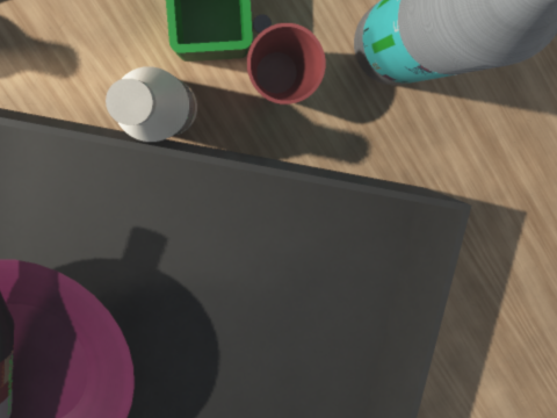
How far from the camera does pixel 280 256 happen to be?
0.613m

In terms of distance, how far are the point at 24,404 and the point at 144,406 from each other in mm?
139

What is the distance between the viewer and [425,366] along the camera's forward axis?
1.710 feet

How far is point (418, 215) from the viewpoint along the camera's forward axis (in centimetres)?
60.4

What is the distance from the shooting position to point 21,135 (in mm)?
567

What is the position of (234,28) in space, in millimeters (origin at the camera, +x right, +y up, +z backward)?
(-45, 186, -568)

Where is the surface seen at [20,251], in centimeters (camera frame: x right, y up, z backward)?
(-28.2, -4.6, -58.7)

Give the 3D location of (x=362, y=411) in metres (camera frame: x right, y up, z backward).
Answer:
(0.098, -0.237, -0.653)

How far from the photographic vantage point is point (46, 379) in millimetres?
531

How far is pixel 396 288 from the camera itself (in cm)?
62.9

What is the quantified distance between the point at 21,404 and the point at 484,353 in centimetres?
51.0

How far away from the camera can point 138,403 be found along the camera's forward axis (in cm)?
62.8

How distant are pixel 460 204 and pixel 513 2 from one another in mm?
215

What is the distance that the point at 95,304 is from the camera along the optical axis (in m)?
0.500

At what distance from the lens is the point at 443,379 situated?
0.657 meters
